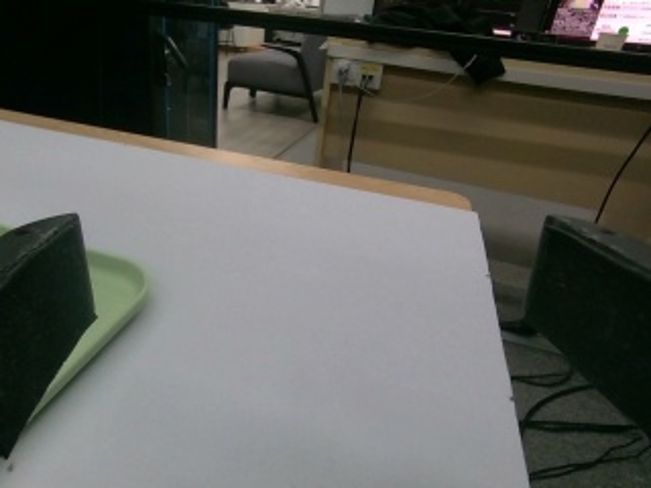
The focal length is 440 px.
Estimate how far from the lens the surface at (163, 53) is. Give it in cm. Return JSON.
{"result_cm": 128.3}

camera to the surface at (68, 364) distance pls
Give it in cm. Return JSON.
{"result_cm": 19.5}

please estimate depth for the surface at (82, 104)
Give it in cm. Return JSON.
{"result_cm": 115.2}

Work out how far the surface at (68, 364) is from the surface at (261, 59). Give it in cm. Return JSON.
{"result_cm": 273.1}

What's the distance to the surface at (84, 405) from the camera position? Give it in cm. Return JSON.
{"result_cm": 18.9}

